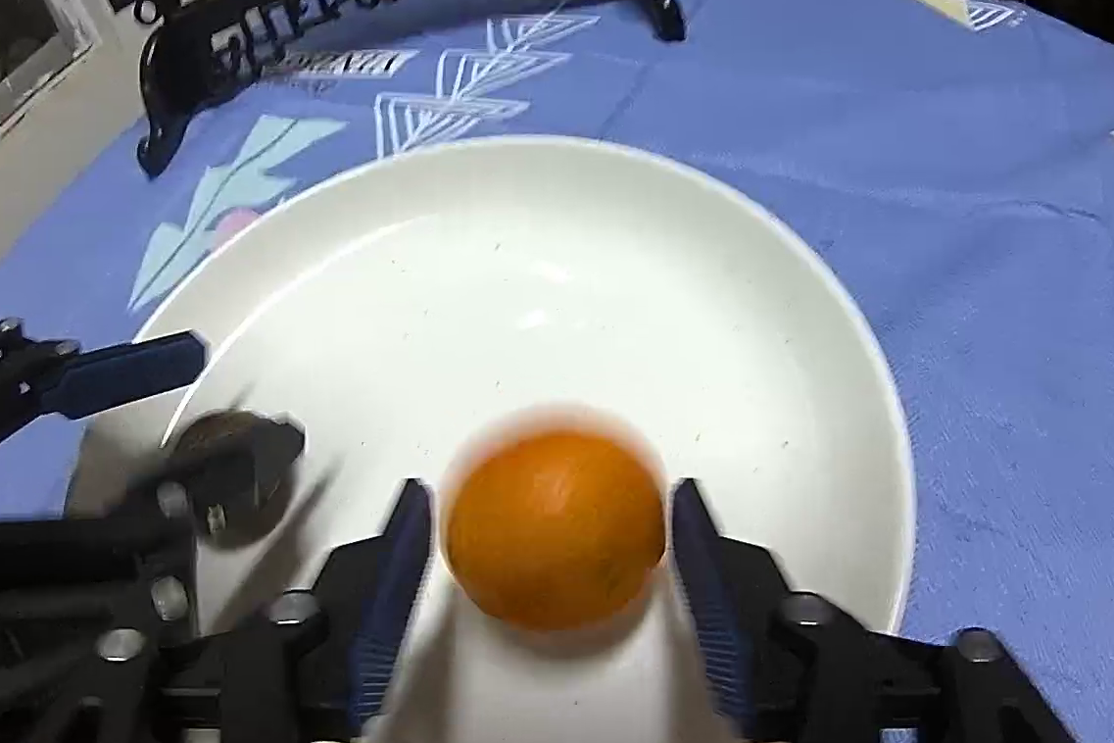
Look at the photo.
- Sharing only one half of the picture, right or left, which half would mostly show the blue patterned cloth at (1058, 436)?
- Right.
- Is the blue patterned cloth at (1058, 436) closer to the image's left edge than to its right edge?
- No.
